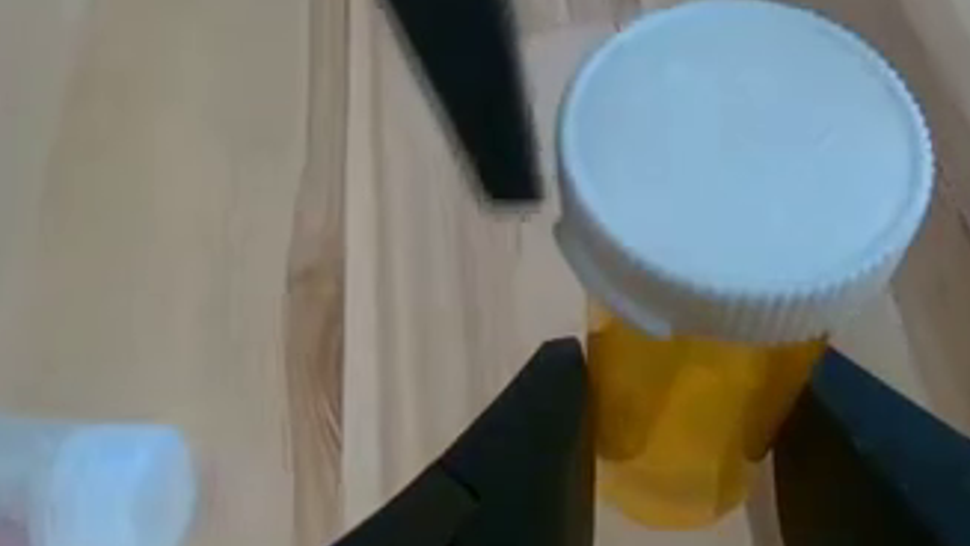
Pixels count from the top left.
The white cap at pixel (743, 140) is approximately 0.026 m in width.
